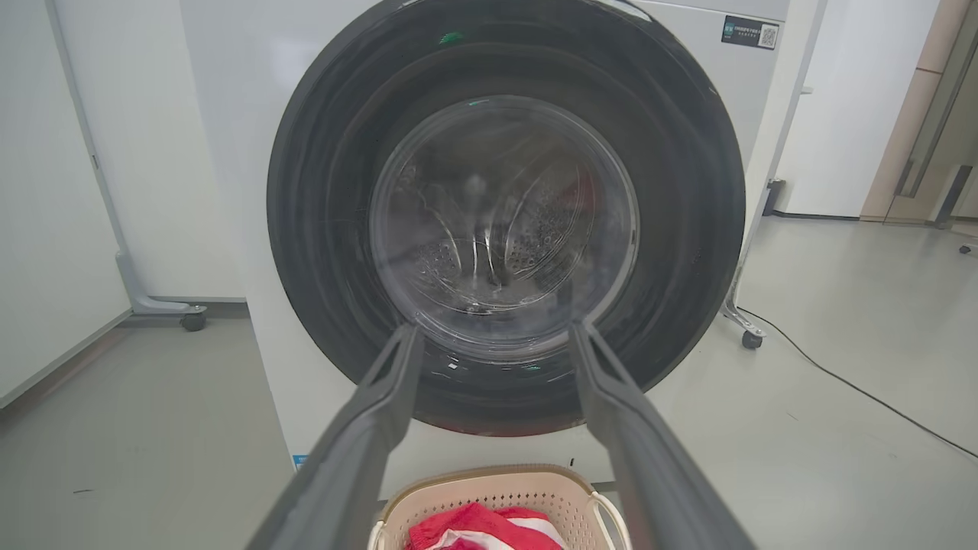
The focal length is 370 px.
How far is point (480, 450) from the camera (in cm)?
54.0
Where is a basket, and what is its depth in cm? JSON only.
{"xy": [541, 487], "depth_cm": 50.8}
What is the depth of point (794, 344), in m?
1.112
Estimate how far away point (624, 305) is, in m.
0.425
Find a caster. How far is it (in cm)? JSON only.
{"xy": [752, 341], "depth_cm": 109.2}
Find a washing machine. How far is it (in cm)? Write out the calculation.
Position in the image: (480, 151)
Edges: (236, 248), (739, 248)
Apparent span = 739 - 236 = 503 px
Real span: about 50.8 cm
Distance = focal length * real span / apparent span = 370 * 50.8 / 503 = 37.4 cm
